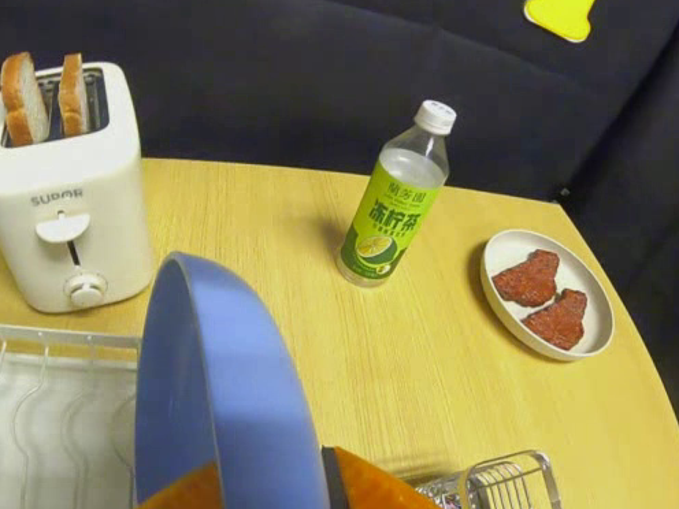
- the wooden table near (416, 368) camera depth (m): 0.38
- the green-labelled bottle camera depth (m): 0.35
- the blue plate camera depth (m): 0.10
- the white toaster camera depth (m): 0.25
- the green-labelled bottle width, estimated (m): 0.06
